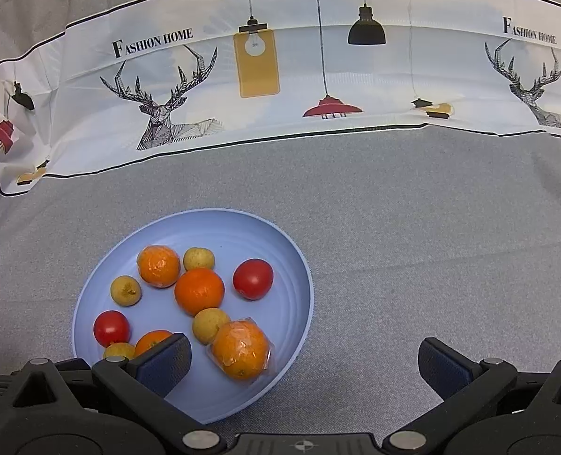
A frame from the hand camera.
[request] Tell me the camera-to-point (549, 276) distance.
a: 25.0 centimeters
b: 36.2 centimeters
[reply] a
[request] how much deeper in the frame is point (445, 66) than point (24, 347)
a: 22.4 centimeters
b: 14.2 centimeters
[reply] a
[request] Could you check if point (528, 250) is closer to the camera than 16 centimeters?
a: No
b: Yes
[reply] a
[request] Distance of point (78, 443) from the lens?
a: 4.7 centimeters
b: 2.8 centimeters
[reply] a
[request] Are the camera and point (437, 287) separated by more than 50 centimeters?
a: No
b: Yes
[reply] a
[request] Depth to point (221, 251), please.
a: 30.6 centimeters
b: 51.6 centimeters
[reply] a
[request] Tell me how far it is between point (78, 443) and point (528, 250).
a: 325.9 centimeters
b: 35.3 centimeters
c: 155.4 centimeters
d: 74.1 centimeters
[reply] b
